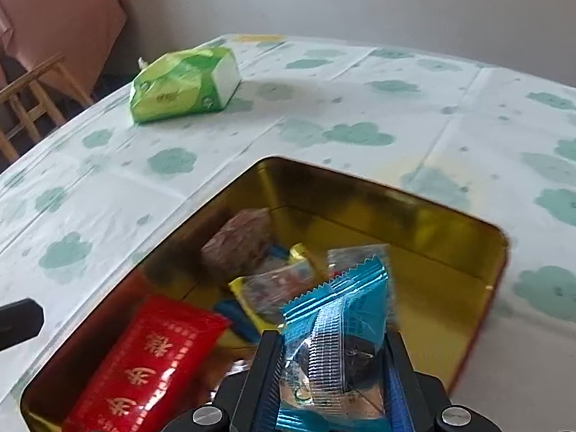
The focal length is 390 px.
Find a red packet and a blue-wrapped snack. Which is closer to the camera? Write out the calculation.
Red packet: at (144, 379), depth ≈ 17.2 cm
Blue-wrapped snack: at (332, 376), depth ≈ 10.0 cm
Depths: 10.0 < 17.2
Closer: blue-wrapped snack
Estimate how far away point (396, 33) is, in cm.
113.4
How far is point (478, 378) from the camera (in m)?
0.19
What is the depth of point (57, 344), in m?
0.23
